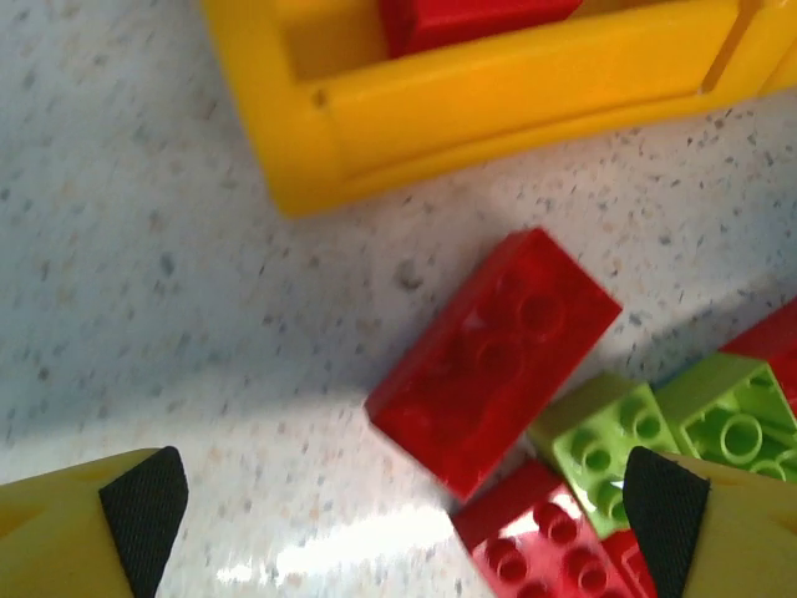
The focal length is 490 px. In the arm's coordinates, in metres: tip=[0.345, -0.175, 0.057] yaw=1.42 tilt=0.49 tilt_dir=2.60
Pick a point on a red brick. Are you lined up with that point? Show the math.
Red brick: at (497, 354)
Where the gripper would land: (384, 436)
Error right in the picture ≈ 0.030 m
Error up in the picture ≈ 0.019 m
Picture right, in the arm's axes = (cos(yaw), sin(yaw)) = (cos(1.42), sin(1.42)) = (0.150, 0.989)
Picture up, in the arm's axes = (-sin(yaw), cos(yaw)) = (-0.989, 0.150)
Move = error right × picture right + error up × picture up = 0.030 × (0.150, 0.989) + 0.019 × (-0.989, 0.150) = (-0.014, 0.033) m
Target = tip + move = (0.345, -0.175) + (-0.014, 0.033) = (0.331, -0.142) m
Length of the move = √((-0.014)² + 0.033²) = 0.036 m
Lined up (within 0.02 m)? 0.036 ≥ 0.02, so no
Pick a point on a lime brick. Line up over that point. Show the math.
Lime brick: at (604, 437)
Where the gripper would land: (384, 436)
Error right in the picture ≈ 0.058 m
Error up in the picture ≈ -0.004 m
Picture right, in the arm's axes = (cos(yaw), sin(yaw)) = (cos(1.42), sin(1.42)) = (0.150, 0.989)
Picture up, in the arm's axes = (-sin(yaw), cos(yaw)) = (-0.989, 0.150)
Move = error right × picture right + error up × picture up = 0.058 × (0.150, 0.989) + (-0.004) × (-0.989, 0.150) = (0.013, 0.057) m
Target = tip + move = (0.345, -0.175) + (0.013, 0.057) = (0.358, -0.118) m
Length of the move = √(0.013² + 0.057²) = 0.058 m
Lined up already (within 0.02 m)? 0.058 ≥ 0.02, so no
